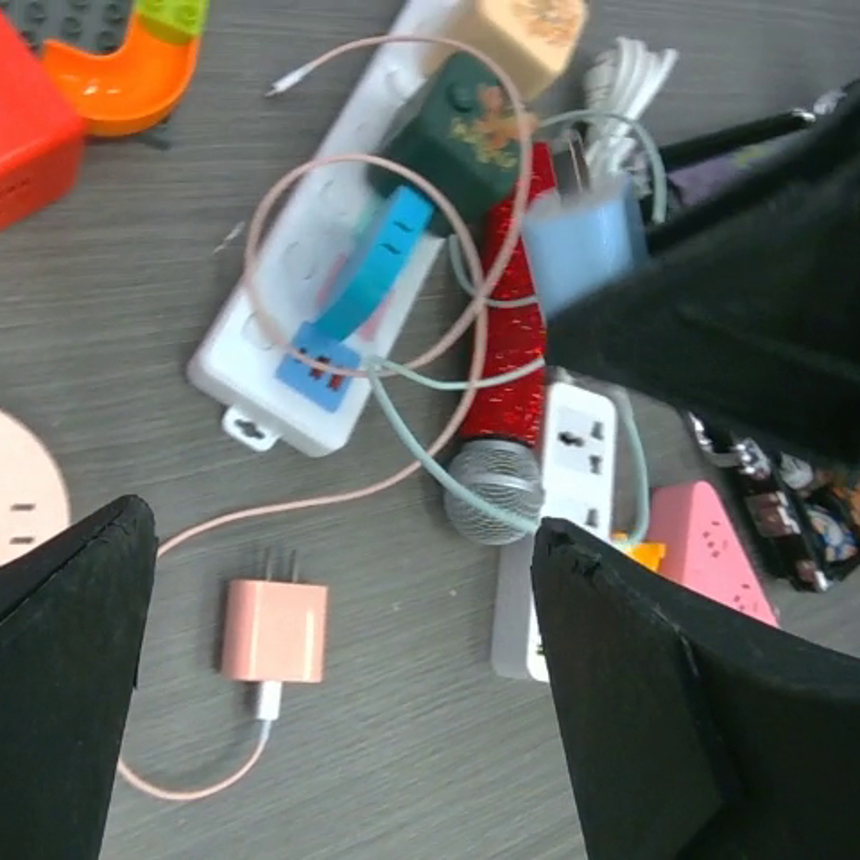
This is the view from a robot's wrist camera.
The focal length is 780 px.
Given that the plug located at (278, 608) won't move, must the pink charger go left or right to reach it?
left

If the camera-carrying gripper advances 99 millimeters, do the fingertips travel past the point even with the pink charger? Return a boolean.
false

